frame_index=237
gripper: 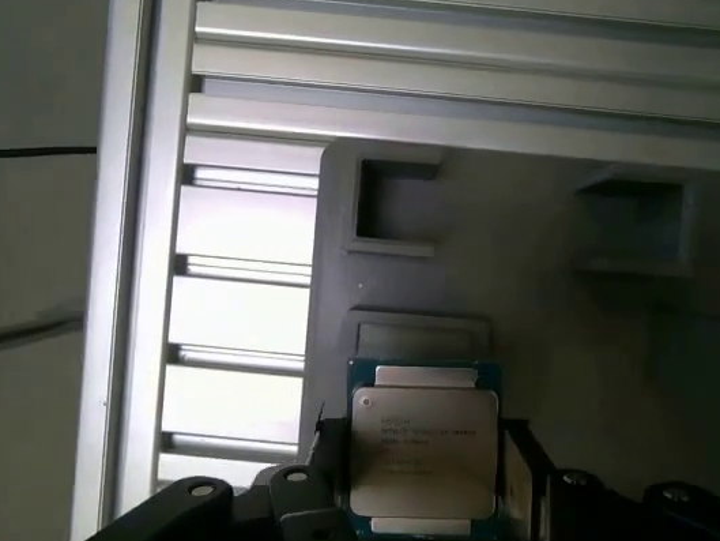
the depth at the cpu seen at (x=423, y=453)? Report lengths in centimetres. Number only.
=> 15.4
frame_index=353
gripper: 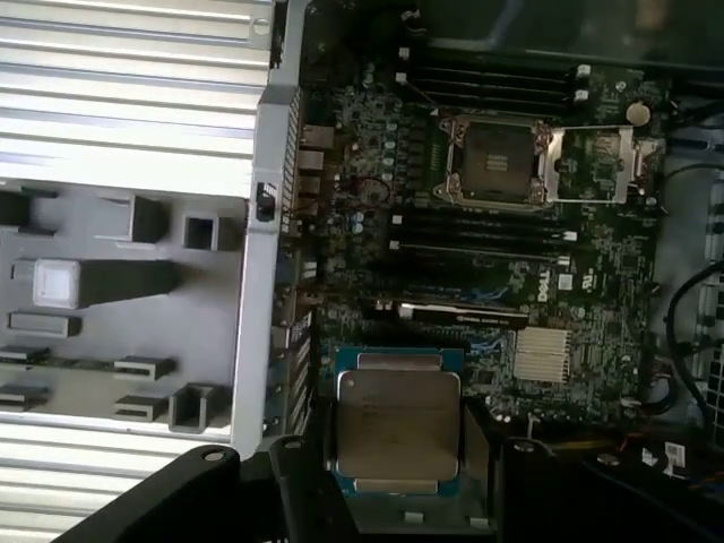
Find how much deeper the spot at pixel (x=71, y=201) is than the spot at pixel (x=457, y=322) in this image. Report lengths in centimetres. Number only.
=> 8.5
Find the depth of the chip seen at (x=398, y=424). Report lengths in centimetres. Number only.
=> 15.6
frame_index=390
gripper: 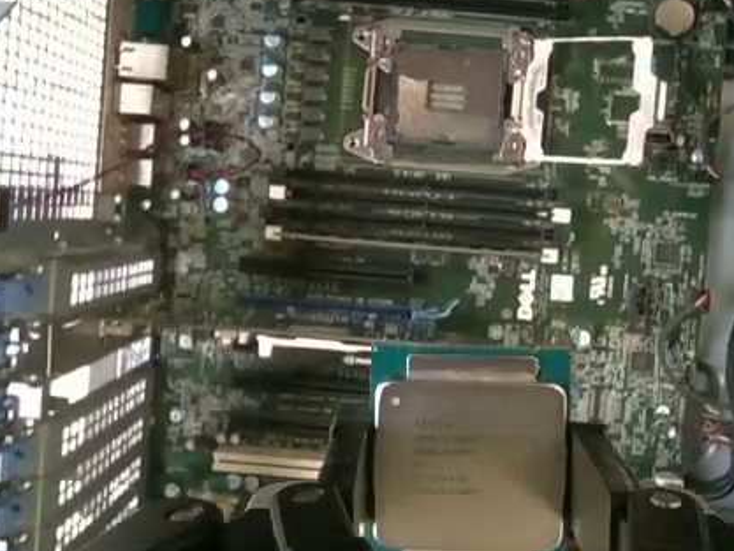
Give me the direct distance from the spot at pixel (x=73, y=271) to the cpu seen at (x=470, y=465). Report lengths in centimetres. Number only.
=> 19.0
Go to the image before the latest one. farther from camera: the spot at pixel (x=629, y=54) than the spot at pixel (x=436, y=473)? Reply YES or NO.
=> YES
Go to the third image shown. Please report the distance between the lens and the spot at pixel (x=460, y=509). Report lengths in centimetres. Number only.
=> 16.0
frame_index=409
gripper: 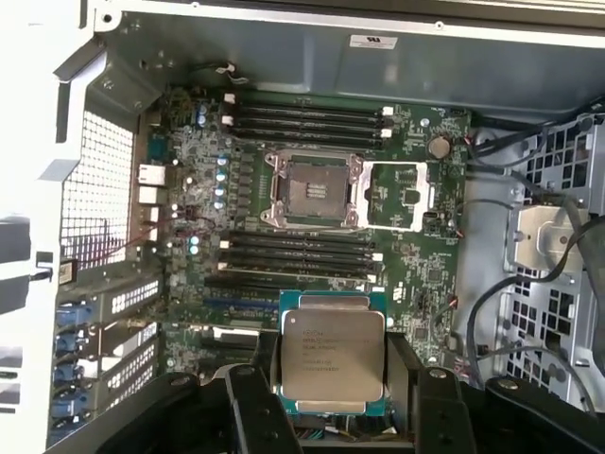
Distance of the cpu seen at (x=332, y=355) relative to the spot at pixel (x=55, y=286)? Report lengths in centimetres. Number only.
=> 16.9
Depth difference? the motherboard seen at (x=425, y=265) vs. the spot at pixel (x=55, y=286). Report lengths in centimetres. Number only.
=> 14.9
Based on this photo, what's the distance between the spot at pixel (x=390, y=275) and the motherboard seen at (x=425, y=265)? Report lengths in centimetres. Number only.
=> 3.6
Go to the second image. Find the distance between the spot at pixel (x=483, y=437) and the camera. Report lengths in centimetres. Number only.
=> 13.1
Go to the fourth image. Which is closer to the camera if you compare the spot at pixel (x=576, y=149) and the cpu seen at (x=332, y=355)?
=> cpu seen at (x=332, y=355)
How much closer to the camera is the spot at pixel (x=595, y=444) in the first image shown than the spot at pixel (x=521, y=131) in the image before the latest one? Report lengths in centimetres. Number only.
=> 11.9
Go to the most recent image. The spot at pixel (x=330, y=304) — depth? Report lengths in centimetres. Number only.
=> 16.2
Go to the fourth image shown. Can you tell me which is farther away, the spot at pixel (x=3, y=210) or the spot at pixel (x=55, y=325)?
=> spot at pixel (x=3, y=210)
